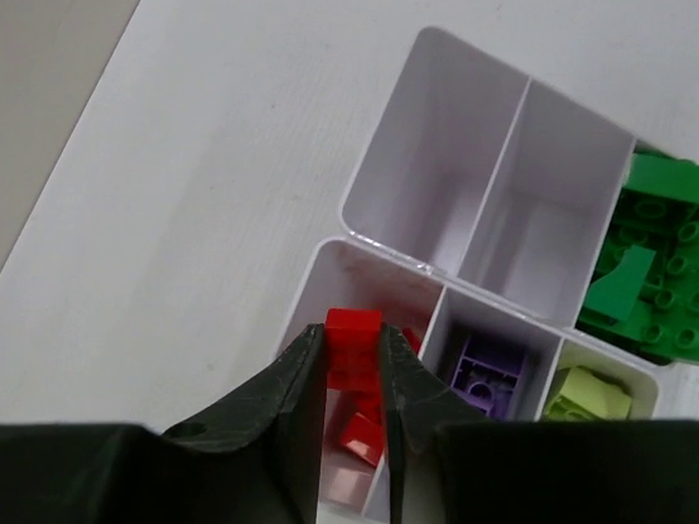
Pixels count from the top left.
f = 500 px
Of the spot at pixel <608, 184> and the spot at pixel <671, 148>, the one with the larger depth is the spot at pixel <671, 148>.
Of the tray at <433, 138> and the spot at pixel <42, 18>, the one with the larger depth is the spot at pixel <42, 18>.
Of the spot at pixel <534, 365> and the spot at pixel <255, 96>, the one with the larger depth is the spot at pixel <255, 96>.
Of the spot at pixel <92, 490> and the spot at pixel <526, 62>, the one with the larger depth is the spot at pixel <526, 62>.
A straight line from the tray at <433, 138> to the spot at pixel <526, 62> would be 125 mm long.
